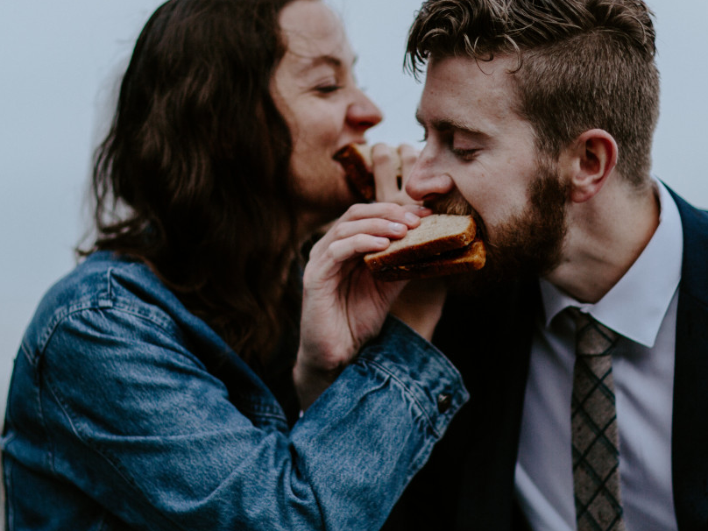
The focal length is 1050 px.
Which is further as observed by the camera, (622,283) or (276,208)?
(276,208)

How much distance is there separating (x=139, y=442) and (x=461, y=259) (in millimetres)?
817

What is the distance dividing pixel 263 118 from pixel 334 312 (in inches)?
26.4

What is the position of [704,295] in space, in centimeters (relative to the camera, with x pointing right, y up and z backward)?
(84, -7, -246)

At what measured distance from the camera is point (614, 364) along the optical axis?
8.52ft

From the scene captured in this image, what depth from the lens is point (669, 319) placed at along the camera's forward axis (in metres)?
2.56

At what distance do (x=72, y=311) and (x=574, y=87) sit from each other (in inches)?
51.7

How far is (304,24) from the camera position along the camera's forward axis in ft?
9.94

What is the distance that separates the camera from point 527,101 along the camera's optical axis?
2485 mm

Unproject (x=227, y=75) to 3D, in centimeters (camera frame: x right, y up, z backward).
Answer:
(-35, 52, -291)

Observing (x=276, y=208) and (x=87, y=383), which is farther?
(x=276, y=208)

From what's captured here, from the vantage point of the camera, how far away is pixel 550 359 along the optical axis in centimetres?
275

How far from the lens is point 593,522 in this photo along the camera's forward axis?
8.32 feet

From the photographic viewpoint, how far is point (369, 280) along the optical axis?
262 centimetres

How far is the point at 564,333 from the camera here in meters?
2.73

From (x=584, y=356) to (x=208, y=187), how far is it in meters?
1.10

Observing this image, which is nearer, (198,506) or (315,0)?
(198,506)

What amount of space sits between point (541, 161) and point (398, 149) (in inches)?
21.8

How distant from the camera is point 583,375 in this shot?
2.59 m

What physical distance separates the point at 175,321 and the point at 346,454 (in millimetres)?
566

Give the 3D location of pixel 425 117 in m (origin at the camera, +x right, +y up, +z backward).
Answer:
(0.18, 0.37, -2.59)
